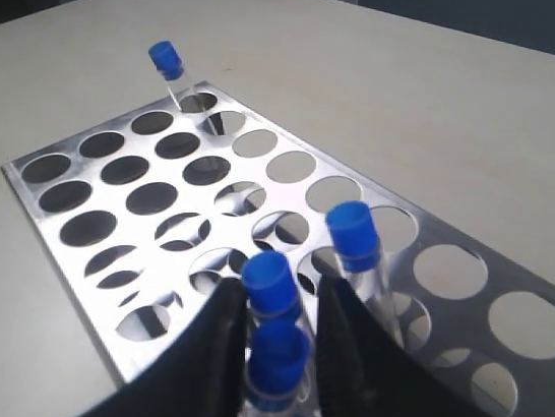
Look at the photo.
What depth does the camera see the corner tube located at 165,59 at, in centimetres? Number only. 23.1
whats closer to the camera the spot at 303,130 or the spot at 538,198 spot at 538,198
Depth-wise, which is further back, the spot at 492,157 or the spot at 474,252? spot at 492,157
What is the depth value of the spot at 312,27, in centimetres? Number only. 54.3
Camera-to-spot at 16,323 range, in centimetres? Number only. 27.2
Distance of the spot at 150,375 from the lens, in centimetres? Number only. 7.8
Compute the norm of the vector from the corner tube located at 165,59 to the spot at 492,157. Measure in centimetres. Number only. 21.6
